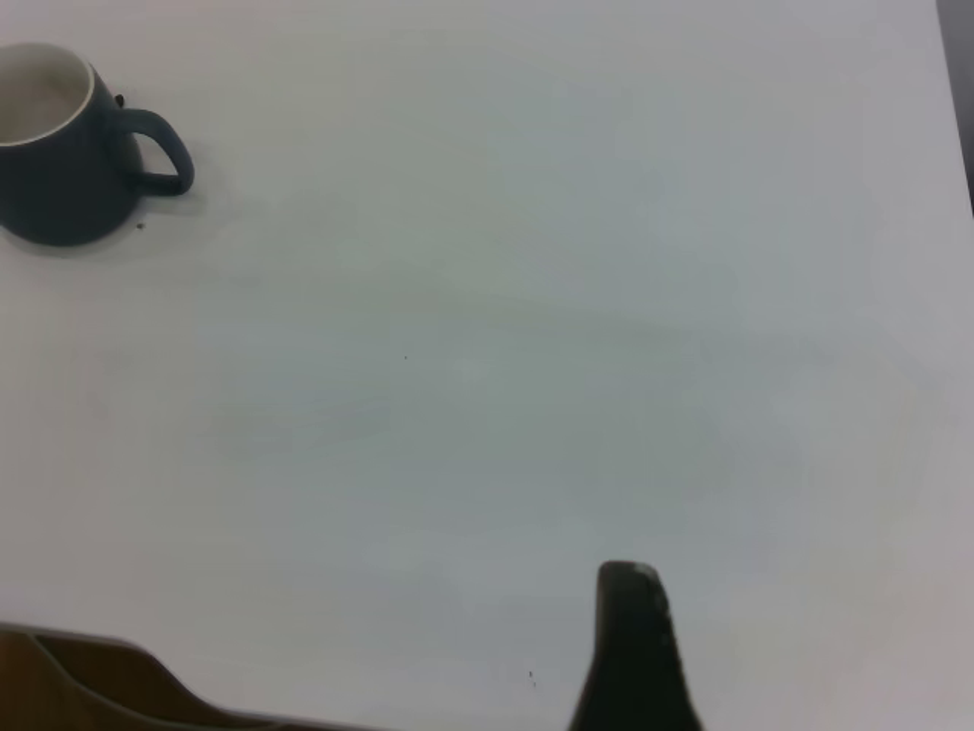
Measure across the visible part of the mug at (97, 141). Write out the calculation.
Actual size ≈ 9.8 cm
Edges: (97, 73), (97, 238)
Apparent size = 238 − 73 = 165 px
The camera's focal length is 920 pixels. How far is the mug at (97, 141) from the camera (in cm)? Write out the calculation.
Depth = focal length × actual size / apparent size = 920 × 9.8 / 165 = 54.6 cm
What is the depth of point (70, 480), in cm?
49.2
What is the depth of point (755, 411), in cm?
51.8
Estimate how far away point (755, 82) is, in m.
0.642
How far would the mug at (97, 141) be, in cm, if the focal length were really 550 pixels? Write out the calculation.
Depth = focal length × actual size / apparent size = 550 × 9.8 / 165 = 32.7 cm
